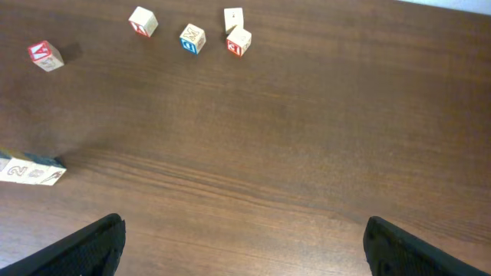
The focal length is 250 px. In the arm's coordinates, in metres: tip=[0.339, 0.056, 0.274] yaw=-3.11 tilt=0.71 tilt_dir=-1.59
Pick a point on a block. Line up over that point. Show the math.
Block: pixel (142, 19)
Spot straight below the gripper: (235, 214)
Error right in the image ≈ -0.161 m
Error up in the image ≈ 0.308 m
Image right, in the arm's axes = (cos(yaw), sin(yaw)) = (cos(-3.11), sin(-3.11)) = (-1.000, -0.032)
Image up, in the arm's axes = (-sin(yaw), cos(yaw)) = (0.032, -1.000)
Move = error right × image right + error up × image up = -0.161 × (-1.000, -0.032) + 0.308 × (0.032, -1.000) = (0.171, -0.303) m
Target = tip + move = (0.339, 0.056) + (0.171, -0.303) = (0.510, -0.247) m
Distance to move = √(0.171² + (-0.303)²) = 0.348 m
Lined up already (within 0.02 m)? 0.348 ≥ 0.02, so no
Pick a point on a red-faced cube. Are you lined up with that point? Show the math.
Red-faced cube: pixel (239, 39)
Spot straight below the gripper: (235, 214)
Error right in the image ≈ 0.002 m
Error up in the image ≈ 0.274 m
Image right, in the arm's axes = (cos(yaw), sin(yaw)) = (cos(-3.11), sin(-3.11)) = (-1.000, -0.032)
Image up, in the arm's axes = (-sin(yaw), cos(yaw)) = (0.032, -1.000)
Move = error right × image right + error up × image up = 0.002 × (-1.000, -0.032) + 0.274 × (0.032, -1.000) = (0.007, -0.274) m
Target = tip + move = (0.339, 0.056) + (0.007, -0.274) = (0.346, -0.218) m
Distance to move = √(0.007² + (-0.274)²) = 0.274 m
Lined up (within 0.02 m)? 0.274 ≥ 0.02, so no
